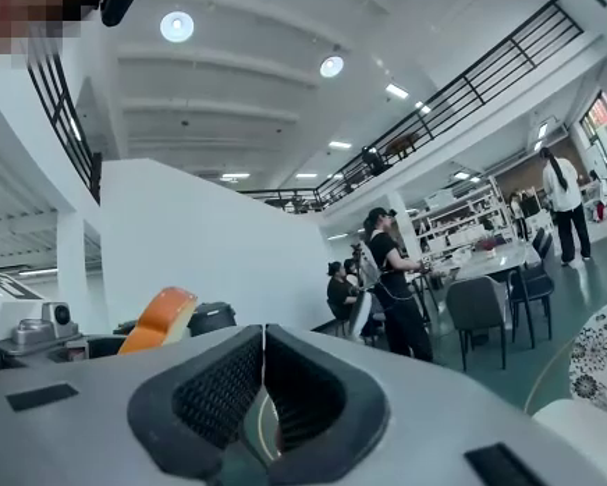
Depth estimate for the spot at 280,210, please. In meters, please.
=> Roughly 3.988 m from the viewpoint.
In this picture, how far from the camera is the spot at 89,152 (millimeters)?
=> 1994 mm or so.
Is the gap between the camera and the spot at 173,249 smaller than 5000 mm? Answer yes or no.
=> Yes.
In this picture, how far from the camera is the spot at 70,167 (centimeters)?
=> About 124.0 cm.
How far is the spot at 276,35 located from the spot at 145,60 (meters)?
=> Around 3.083 m, point to point.
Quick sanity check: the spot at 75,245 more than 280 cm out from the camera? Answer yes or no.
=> No.
